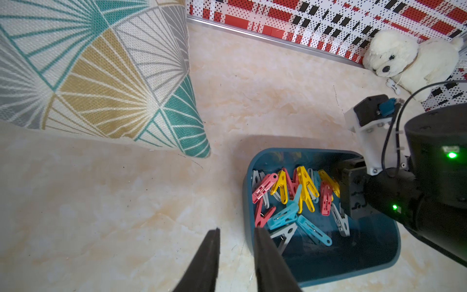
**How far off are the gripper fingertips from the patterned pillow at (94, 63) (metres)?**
0.174m

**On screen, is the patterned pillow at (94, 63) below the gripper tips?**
no

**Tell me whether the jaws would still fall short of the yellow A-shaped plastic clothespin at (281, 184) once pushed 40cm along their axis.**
no

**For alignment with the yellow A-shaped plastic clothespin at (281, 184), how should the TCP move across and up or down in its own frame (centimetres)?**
right by 7.8cm / down by 9.8cm

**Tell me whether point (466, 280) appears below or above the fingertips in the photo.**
below

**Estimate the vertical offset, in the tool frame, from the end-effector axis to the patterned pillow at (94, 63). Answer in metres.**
up by 0.082m

